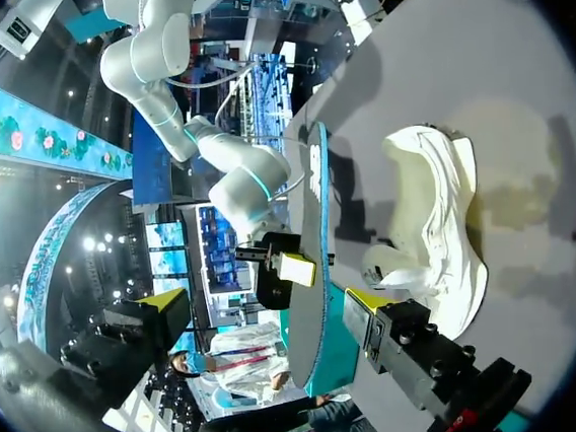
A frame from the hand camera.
What's the camera depth reading for the spot at pixel 244,189? Answer in a sentence. -> From the viewpoint of this photo, the spot at pixel 244,189 is 42 cm away.
Which is at a greater distance from the camera, the spot at pixel 249,240 or the spot at pixel 151,274? Answer in a sentence. -> Between the spot at pixel 249,240 and the spot at pixel 151,274, the more distant from the lens is the spot at pixel 151,274.
What's the distance to the spot at pixel 213,174 from the camera position? Answer in a sentence. -> In this image, the depth of the spot at pixel 213,174 is roughly 230 cm.
What depth does the camera see the spot at pixel 142,220 at? Answer in a sentence. -> The camera is separated from the spot at pixel 142,220 by 521 cm.
Find the distance between the spot at pixel 187,99 and the camera. Answer in a sentence. -> From the viewpoint of this photo, the spot at pixel 187,99 is 228 cm away.
camera to the spot at pixel 162,157 distance pls
Tell me briefly. -> The depth of the spot at pixel 162,157 is 200 cm.
